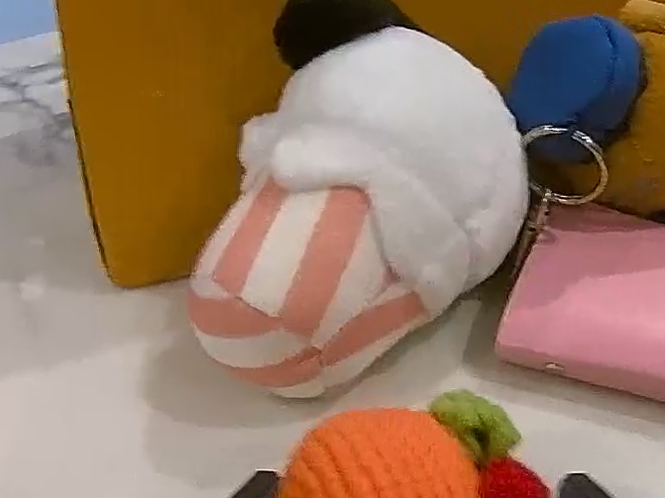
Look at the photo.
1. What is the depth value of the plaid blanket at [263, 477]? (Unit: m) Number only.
not visible
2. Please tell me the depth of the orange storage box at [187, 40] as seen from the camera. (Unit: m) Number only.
0.186
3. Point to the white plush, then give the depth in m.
[367, 205], 0.165 m
